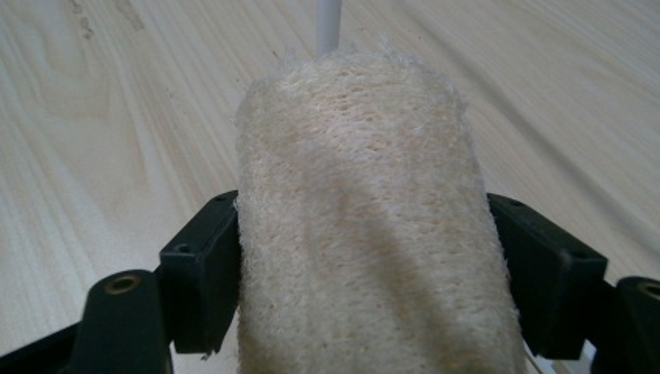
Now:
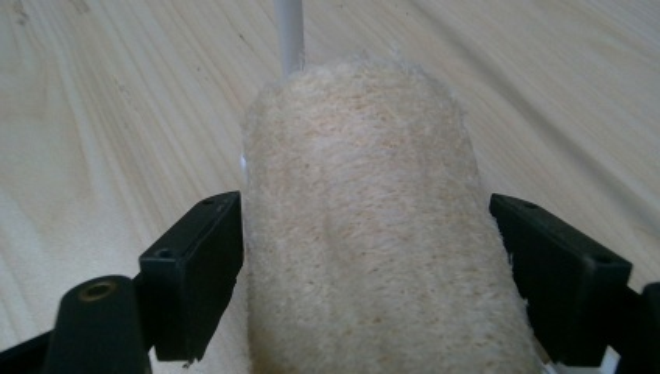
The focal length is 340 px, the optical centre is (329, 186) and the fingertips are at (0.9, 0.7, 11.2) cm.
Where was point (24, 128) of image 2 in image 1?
[90, 126]
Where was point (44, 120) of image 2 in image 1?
[107, 120]
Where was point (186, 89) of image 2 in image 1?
[226, 97]
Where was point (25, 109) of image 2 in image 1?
[91, 110]
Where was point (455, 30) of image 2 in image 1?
[461, 53]
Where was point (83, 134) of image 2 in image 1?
[139, 133]
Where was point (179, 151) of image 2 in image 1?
[221, 150]
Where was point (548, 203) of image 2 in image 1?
[538, 206]
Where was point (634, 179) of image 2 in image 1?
[615, 189]
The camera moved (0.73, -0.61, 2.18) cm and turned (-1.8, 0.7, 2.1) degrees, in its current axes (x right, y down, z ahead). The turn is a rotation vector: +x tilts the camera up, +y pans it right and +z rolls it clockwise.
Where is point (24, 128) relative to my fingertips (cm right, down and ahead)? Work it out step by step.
In image 1: (90, 126)
Lens distortion: small
With the camera's turn undone = (90, 126) rotated by (1.8, -0.7, -2.1) degrees = (80, 123)
Shift in x = 80 - 24 = 56 px
Pixels from centre = 80 - 329 = -249 px
Depth = (focal length × move right - pixels from centre × move ahead) / shift = (340 × 0.73 - (-249) × 2.18) / 56 = (248.2 - (-542.82)) / 56 = 791.02 / 56 = 14.1 cm
Right of the camera ≈ -12.8 cm
Down from the camera ≈ -2.4 cm
From the fingertips = (right, down, depth) - fingertips = (-12.8, -2.4, 14.1) - (0.9, 0.7, 11.2) = (-13.7, -3.1, 2.9) cm
Would the fingertips close on that exact spot? no
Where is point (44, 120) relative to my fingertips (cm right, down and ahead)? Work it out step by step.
In image 1: (107, 120)
Lens distortion: small
With the camera's turn undone = (107, 120) rotated by (1.8, -0.7, -2.1) degrees = (97, 117)
Shift in x = 97 - 44 = 53 px
Pixels from centre = 97 - 329 = -232 px
Depth = (focal length × move right - pixels from centre × move ahead) / shift = (340 × 0.73 - (-232) × 2.18) / 53 = (248.2 - (-505.76)) / 53 = 753.96 / 53 = 14.2 cm
Right of the camera ≈ -12.1 cm
Down from the camera ≈ -2.8 cm
From the fingertips = (right, down, depth) - fingertips = (-12.1, -2.8, 14.2) - (0.9, 0.7, 11.2) = (-13.0, -3.5, 3.0) cm
Would the fingertips close on that exact spot? no
